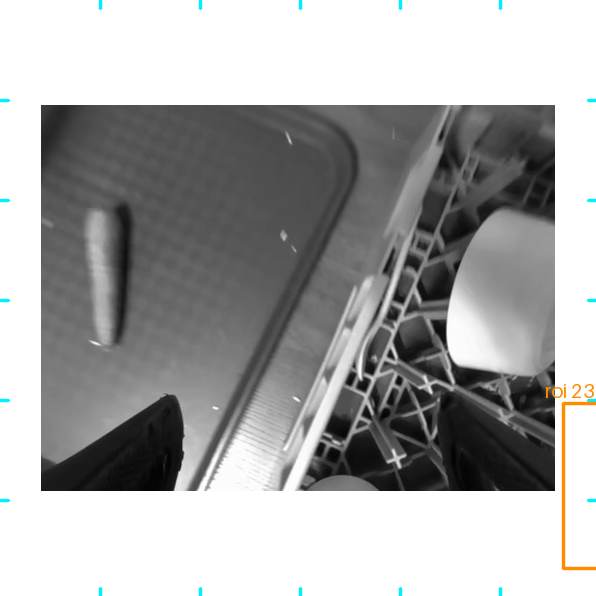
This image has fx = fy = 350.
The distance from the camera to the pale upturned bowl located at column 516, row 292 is 7.8 in.
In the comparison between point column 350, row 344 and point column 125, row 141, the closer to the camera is point column 350, row 344.
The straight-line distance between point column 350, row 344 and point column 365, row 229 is 5.6 in.
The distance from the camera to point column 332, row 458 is 12.0 in.
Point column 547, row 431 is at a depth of 9.9 in.
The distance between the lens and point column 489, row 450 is 2.8 in.
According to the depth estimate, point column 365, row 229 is 12.8 in from the camera.
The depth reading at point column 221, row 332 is 12.9 in.
